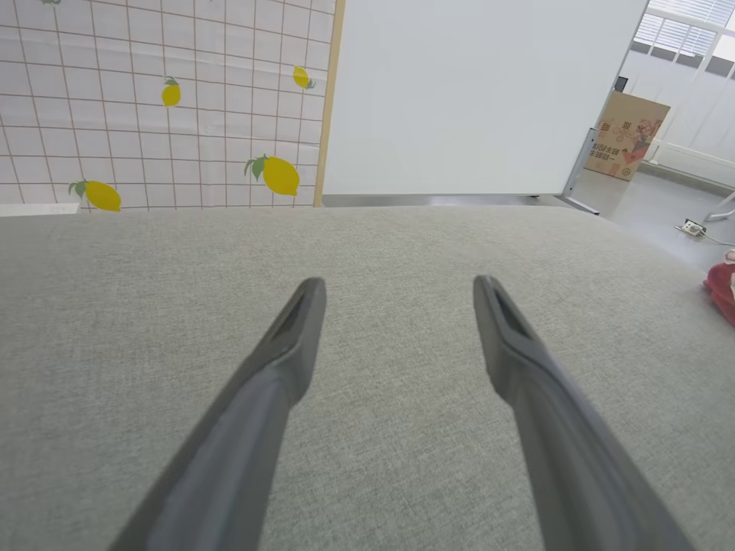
> Camera-to-lemon-patterned wall at (88, 99) range?
Approx. 61.4 centimeters.
> Camera-to-spot at pixel (98, 198) range?
Approx. 71.0 centimeters.
> Camera-to-spot at pixel (558, 96) range?
Approx. 120.6 centimeters.
> Camera-to-spot at pixel (218, 102) range?
Approx. 69.2 centimeters.
> Camera-to-spot at pixel (576, 65) range?
Approx. 116.2 centimeters.
> Camera-to-spot at pixel (555, 271) range?
Approx. 33.4 centimeters.
> what is distance of the spot at pixel (245, 139) to the camera
Approx. 74.9 centimeters.
